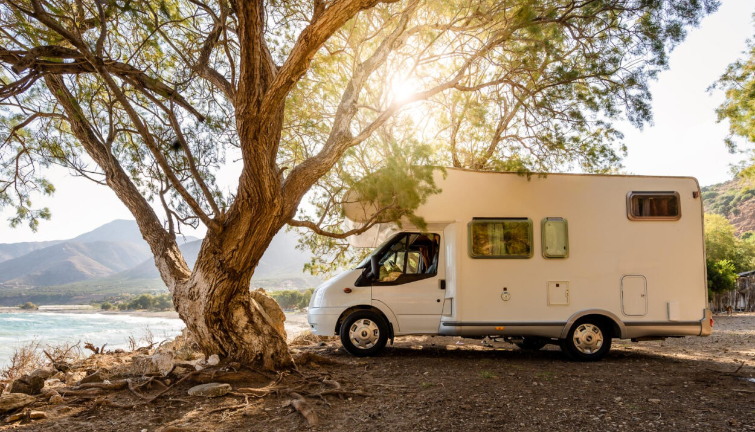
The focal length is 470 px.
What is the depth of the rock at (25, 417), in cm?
423.4
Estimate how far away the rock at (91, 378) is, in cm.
544.1
